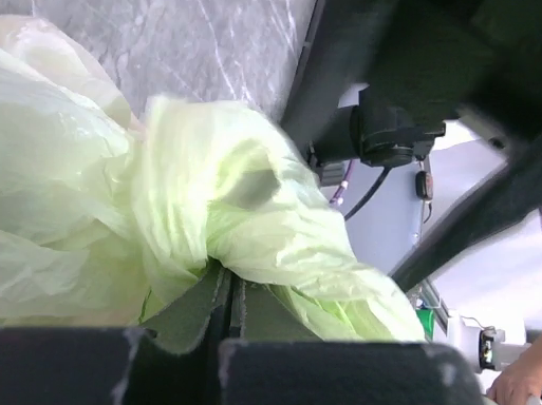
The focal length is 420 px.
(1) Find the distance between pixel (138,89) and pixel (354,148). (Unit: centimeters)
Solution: 26
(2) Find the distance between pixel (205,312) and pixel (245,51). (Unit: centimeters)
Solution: 38
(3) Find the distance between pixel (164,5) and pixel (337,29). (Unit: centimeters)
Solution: 26
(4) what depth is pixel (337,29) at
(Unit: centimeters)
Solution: 12
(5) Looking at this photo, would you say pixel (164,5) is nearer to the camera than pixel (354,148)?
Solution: yes
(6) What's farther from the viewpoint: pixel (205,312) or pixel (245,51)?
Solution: pixel (245,51)
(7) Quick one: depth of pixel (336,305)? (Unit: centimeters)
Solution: 12
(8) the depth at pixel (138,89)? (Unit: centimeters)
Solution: 30
